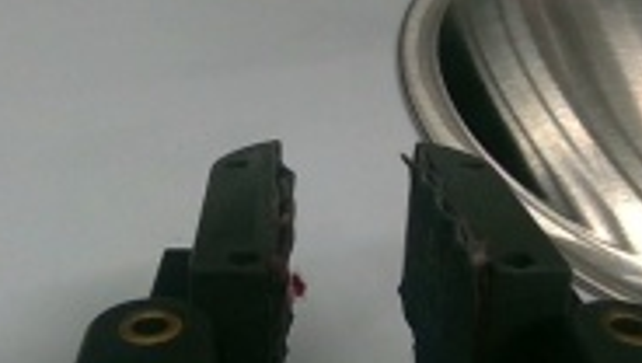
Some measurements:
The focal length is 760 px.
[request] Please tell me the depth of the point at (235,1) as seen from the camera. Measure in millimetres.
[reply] 198
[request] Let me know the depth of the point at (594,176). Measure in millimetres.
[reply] 167
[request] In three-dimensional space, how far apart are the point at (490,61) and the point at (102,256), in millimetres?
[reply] 106
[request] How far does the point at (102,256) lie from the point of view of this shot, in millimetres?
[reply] 139
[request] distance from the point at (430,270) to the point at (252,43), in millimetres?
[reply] 112
